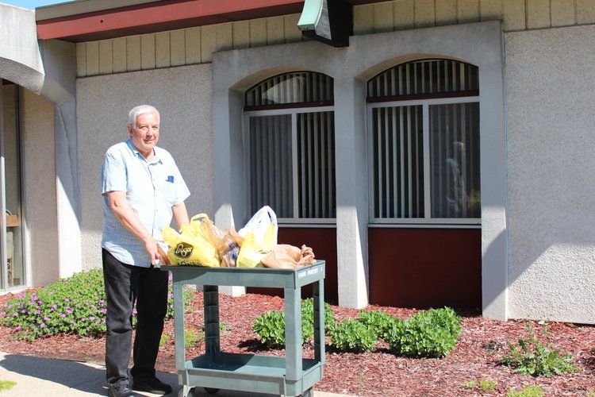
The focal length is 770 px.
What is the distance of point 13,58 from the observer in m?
9.55

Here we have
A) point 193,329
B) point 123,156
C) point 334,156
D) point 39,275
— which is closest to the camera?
point 123,156

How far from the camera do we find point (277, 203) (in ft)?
32.0

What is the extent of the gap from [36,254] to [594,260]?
24.8 feet

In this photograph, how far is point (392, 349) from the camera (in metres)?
6.50

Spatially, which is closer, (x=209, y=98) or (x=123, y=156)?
(x=123, y=156)

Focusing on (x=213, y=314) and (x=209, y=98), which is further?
(x=209, y=98)

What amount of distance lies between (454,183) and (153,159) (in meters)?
4.23

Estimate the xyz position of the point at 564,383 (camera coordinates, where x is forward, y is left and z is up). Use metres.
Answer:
(5.56, -1.93, -1.34)

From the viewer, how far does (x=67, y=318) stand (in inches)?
304

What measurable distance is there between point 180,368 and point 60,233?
6070 millimetres

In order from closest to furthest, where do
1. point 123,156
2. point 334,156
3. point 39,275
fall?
1. point 123,156
2. point 334,156
3. point 39,275

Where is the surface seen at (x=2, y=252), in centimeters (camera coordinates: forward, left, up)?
(1066, 410, -76)

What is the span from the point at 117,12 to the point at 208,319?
17.0 feet

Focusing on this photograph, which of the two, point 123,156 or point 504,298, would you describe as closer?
point 123,156

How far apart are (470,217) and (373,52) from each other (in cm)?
212

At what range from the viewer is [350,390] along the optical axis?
5605 mm

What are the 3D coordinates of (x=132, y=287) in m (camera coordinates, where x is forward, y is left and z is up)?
(5.35, 1.15, -0.62)

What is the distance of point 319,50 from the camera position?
28.8ft

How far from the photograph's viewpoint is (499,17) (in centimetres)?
789

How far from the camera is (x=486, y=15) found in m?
7.95

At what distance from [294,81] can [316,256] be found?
7.11ft

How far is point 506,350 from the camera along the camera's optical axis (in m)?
6.54
